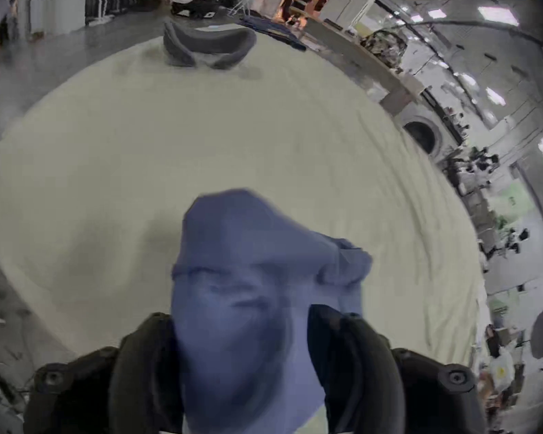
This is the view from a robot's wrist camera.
Prompt: Give the depth of the point at 361,207 relative to the camera. Reply in plain English.
Response: Close to 31.6 centimeters.

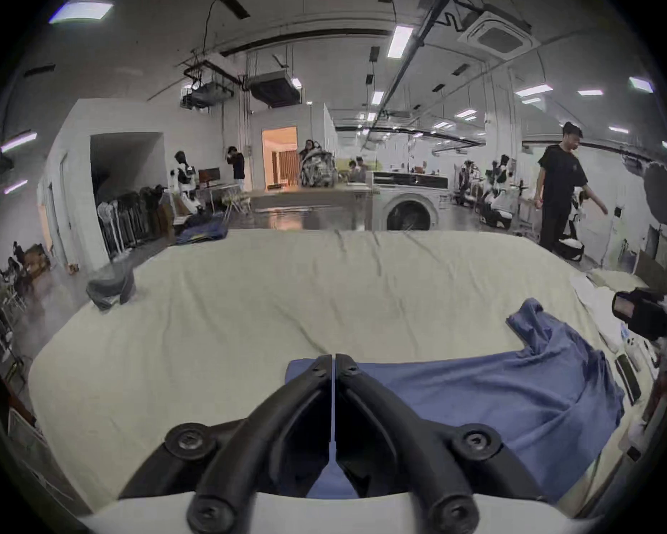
Prompt: Give the depth of the point at 178,205 relative to the camera. Reply in plain English.
Response: Close to 376.5 centimeters.

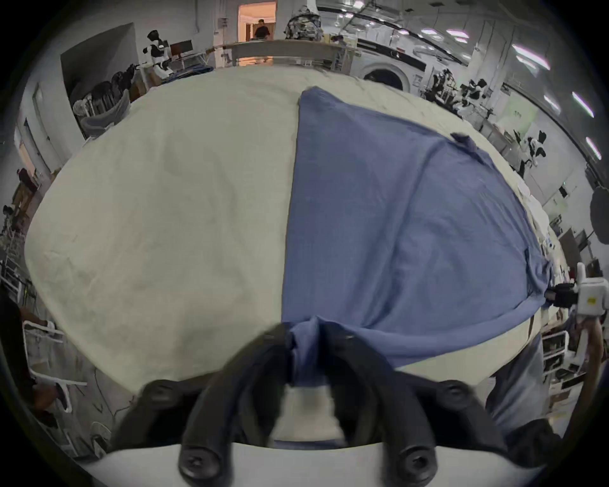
Prompt: Give the depth of the point at 165,170 relative to the camera. Reply in plain English.
Response: Close to 17.3 centimeters.

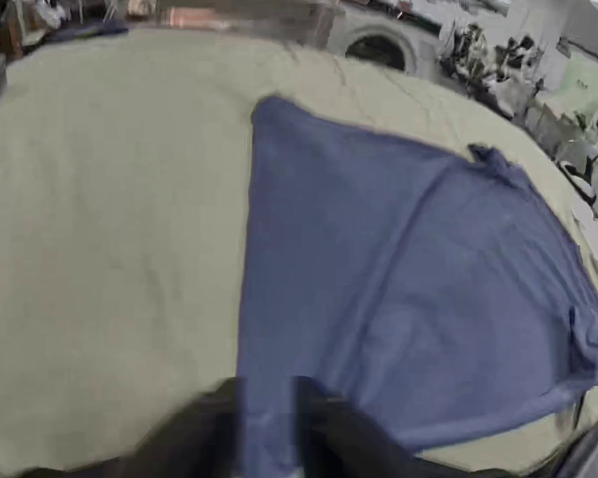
Prompt: Give the depth of the point at 353,87 relative to the camera. Reply in plain English.
Response: Close to 58.7 centimeters.

